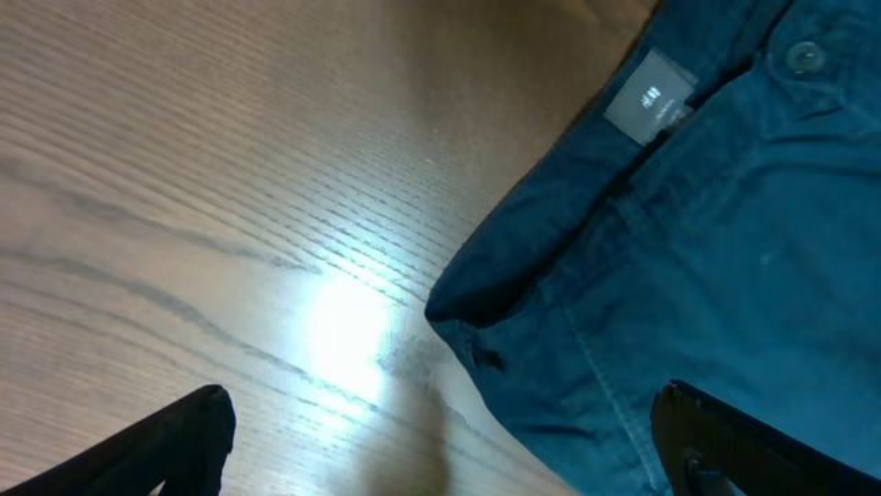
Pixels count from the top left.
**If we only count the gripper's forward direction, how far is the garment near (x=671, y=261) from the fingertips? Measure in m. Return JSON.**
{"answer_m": 0.157}

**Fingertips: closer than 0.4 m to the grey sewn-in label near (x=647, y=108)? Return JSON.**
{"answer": true}

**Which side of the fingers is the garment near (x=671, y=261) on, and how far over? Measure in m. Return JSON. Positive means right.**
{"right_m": 0.131}

